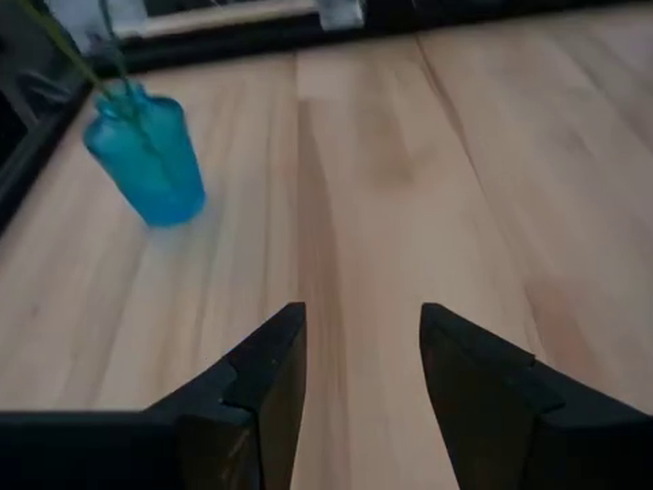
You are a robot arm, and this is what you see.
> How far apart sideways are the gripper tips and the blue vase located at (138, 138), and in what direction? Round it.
Left by 14 centimetres.
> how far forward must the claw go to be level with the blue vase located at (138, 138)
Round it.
About 20 centimetres.
